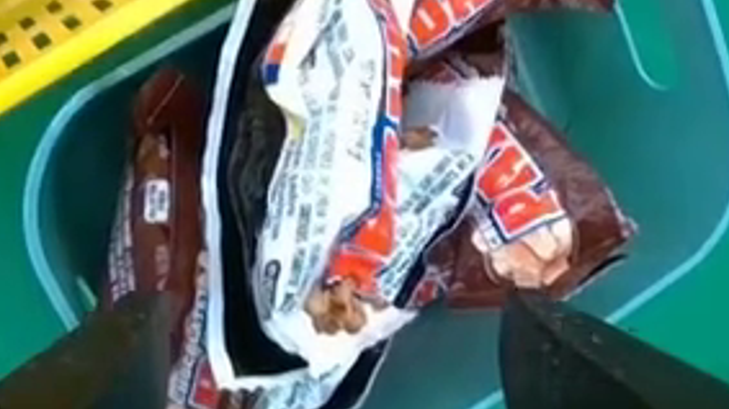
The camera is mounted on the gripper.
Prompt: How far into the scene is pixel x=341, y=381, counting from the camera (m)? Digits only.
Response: 0.177

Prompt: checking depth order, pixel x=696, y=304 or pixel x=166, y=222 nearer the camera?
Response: pixel x=166, y=222

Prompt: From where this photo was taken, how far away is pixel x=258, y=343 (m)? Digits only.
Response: 0.153

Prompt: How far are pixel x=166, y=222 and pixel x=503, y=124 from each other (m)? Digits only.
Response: 0.077

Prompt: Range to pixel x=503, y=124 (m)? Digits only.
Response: 0.187

